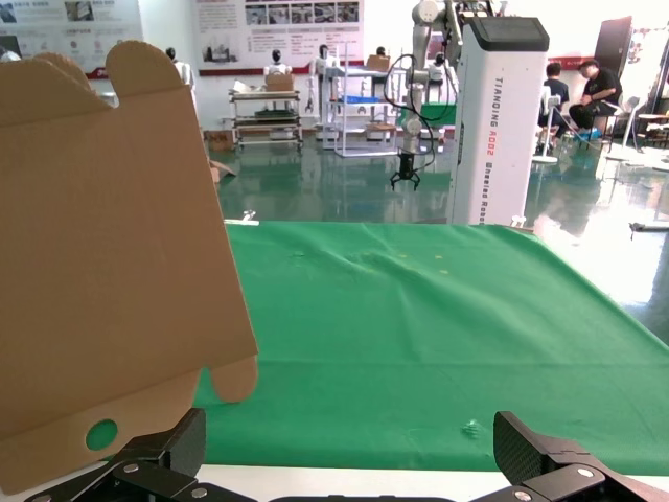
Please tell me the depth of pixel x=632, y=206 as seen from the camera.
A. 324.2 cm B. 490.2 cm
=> A
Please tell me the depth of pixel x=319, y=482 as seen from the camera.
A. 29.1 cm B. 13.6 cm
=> A
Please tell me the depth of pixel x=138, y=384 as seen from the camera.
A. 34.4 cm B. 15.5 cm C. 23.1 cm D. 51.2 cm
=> A
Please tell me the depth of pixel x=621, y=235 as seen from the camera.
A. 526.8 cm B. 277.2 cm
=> B
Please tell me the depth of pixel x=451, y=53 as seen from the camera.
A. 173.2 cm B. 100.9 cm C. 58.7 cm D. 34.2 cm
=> A
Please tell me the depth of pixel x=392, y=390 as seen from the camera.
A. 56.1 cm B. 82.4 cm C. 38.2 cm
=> C
